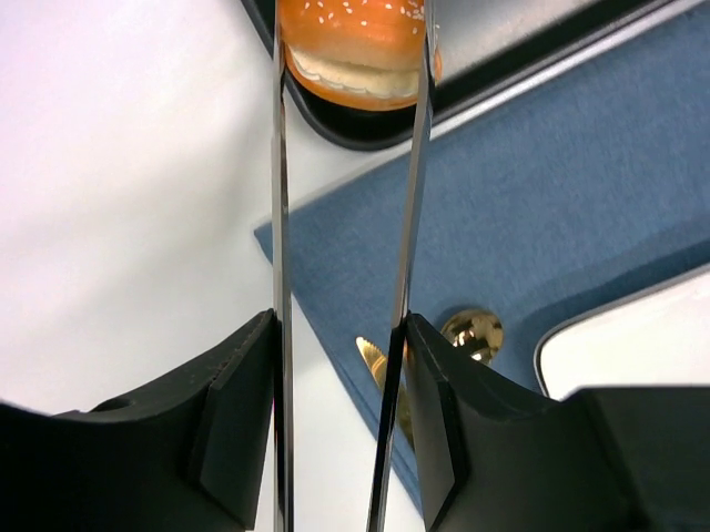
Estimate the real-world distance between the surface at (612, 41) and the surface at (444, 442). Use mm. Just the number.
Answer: 224
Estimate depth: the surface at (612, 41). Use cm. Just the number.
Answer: 21.2
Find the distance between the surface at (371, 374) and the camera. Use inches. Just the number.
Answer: 11.2
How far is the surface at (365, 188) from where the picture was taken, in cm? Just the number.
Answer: 24.5
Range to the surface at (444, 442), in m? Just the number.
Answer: 0.079
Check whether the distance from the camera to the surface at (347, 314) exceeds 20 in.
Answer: No.
